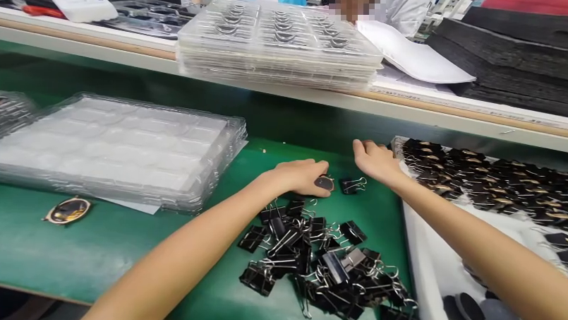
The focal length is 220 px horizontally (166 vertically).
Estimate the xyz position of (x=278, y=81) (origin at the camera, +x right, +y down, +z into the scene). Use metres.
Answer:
(-0.006, -0.127, 0.258)

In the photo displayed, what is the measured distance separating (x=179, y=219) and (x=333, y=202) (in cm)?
26.3

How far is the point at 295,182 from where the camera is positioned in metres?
0.354

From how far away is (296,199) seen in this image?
41.5 centimetres

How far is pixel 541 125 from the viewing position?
1.015 ft

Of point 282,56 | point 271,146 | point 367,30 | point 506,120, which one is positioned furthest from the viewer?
point 271,146

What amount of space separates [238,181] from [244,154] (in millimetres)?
92

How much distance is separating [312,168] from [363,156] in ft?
0.335

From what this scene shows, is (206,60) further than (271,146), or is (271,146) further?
(271,146)

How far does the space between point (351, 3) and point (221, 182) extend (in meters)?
1.005

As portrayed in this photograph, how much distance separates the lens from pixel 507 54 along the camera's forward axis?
0.262 metres

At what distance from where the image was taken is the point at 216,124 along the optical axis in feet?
1.554

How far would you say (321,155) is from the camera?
525 millimetres

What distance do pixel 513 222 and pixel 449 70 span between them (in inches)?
15.34

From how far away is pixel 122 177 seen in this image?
13.93 inches

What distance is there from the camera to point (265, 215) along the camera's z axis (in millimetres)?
386

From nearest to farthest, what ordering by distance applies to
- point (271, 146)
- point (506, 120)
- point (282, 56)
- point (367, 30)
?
point (282, 56) < point (506, 120) < point (367, 30) < point (271, 146)

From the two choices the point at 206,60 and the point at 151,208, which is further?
the point at 151,208

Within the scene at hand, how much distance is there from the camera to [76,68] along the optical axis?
2.275 ft

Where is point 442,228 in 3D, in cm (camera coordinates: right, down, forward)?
(20.7, 11.6, 30.6)

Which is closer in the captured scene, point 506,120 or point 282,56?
point 282,56

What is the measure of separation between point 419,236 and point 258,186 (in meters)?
0.271

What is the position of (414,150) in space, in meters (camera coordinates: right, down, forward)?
(0.302, -0.031, 0.504)
